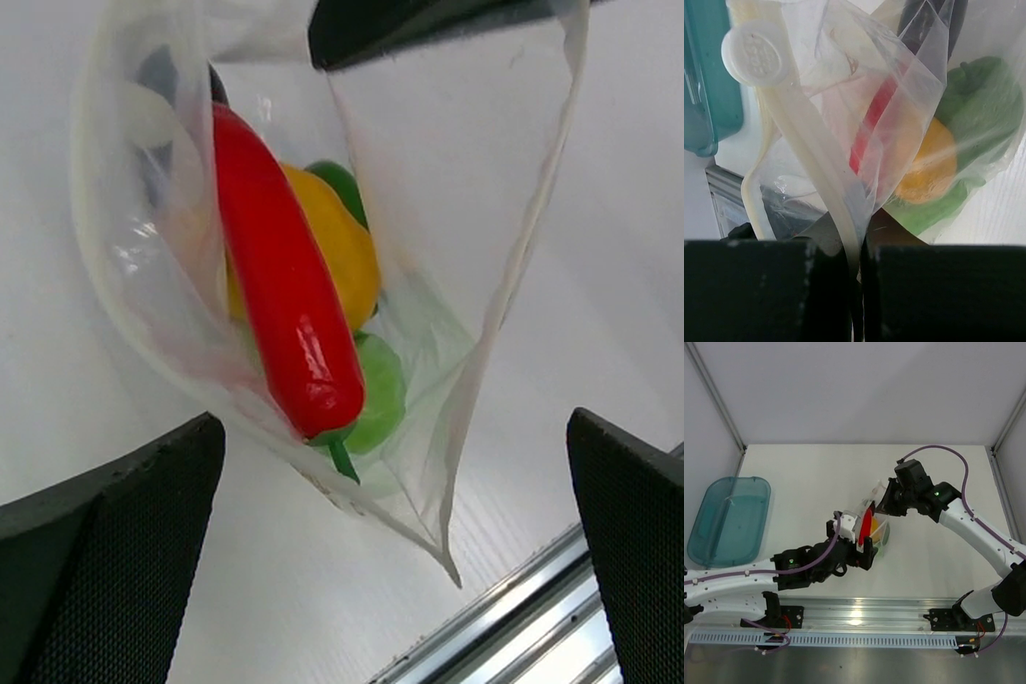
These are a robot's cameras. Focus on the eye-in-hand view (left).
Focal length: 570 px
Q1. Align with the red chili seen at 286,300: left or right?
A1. Left.

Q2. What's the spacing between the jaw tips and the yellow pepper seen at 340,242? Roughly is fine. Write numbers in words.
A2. Four inches.

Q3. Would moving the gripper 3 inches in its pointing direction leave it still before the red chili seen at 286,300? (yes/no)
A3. No.

